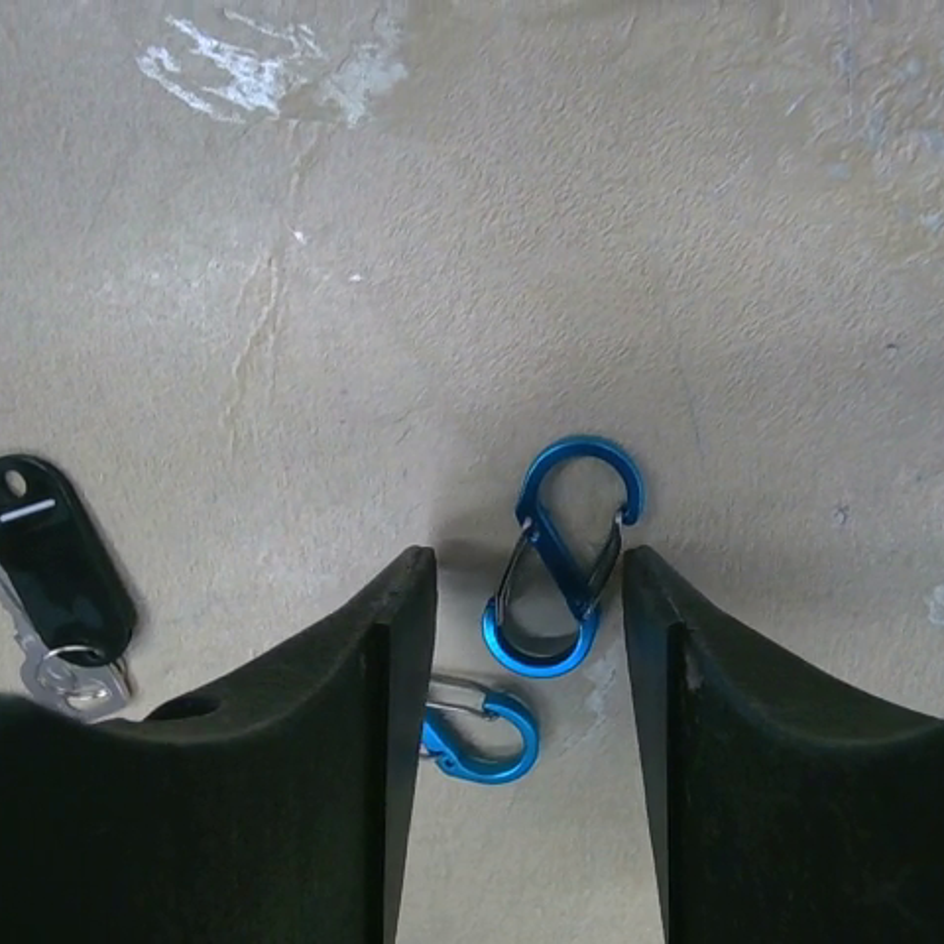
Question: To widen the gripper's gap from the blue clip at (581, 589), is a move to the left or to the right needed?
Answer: left

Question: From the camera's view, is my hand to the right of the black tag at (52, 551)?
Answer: yes

